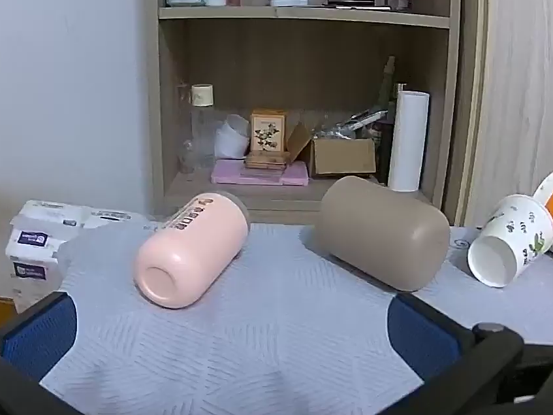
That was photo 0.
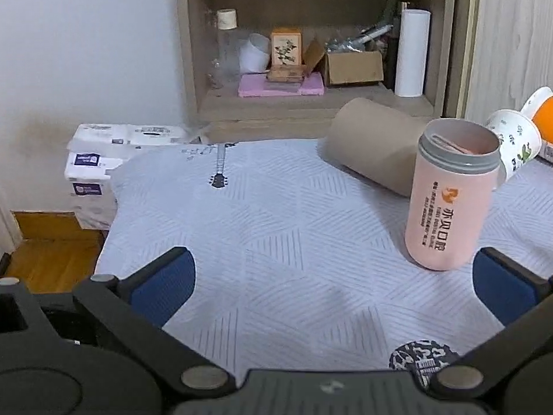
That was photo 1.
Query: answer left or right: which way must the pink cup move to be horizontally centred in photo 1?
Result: left
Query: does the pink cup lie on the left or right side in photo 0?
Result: left
